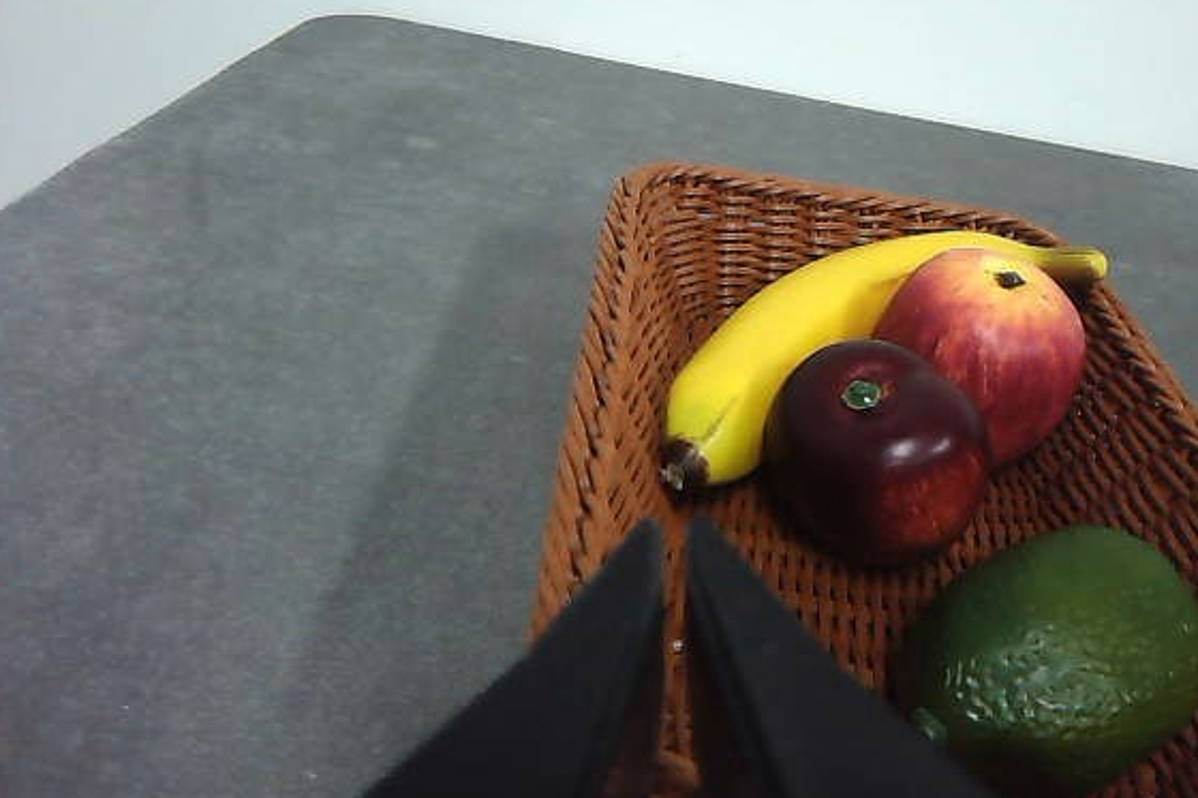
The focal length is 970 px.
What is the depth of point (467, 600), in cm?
27.3
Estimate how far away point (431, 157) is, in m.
0.523
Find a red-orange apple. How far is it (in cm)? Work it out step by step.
Location: (989, 345)
Opposite edges: (924, 266), (1062, 416)
Span in the image = √((1062 - 924)² + (416 - 266)²) = 204 px
Physical span ≈ 6.8 cm
Depth = focal length · physical span / span in the image = 970 · 6.8 / 204 = 32.3 cm
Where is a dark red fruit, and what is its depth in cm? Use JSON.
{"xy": [878, 450], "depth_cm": 26.3}
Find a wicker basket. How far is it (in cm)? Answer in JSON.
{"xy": [617, 356], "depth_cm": 28.0}
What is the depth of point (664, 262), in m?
0.390
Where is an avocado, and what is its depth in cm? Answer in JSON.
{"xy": [1057, 657], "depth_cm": 22.0}
